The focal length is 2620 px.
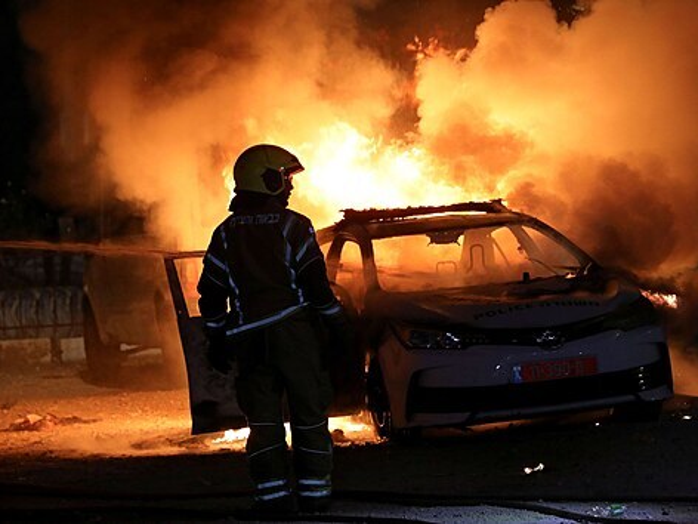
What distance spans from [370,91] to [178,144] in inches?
135

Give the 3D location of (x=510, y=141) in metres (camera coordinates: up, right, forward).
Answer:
(1.20, 1.61, 26.12)

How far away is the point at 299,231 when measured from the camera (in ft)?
44.3

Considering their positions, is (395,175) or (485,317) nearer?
(485,317)

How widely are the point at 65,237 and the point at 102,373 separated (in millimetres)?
20872

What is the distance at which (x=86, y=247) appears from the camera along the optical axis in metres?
22.5

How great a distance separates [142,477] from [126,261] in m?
15.9

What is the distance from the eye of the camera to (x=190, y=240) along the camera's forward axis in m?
30.7

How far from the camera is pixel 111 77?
3131 cm

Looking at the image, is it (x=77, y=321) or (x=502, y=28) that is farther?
(x=77, y=321)

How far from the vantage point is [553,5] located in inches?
1056

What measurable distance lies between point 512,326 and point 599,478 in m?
2.28

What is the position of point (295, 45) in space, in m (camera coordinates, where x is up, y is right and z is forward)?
(2.45, -0.61, 29.58)

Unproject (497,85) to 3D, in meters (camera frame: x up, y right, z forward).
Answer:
(1.77, 1.49, 26.29)

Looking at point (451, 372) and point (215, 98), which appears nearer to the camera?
point (451, 372)

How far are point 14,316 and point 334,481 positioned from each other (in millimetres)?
26934

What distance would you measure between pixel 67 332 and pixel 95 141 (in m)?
7.63

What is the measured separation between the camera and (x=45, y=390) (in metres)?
31.4

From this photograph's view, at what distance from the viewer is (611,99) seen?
26.6 m

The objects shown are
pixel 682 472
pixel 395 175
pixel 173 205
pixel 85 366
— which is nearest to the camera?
pixel 682 472

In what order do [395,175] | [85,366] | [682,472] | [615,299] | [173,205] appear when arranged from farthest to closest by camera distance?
[85,366] → [173,205] → [395,175] → [615,299] → [682,472]

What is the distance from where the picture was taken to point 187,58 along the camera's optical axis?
99.1 feet

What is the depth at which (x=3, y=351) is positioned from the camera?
41026mm
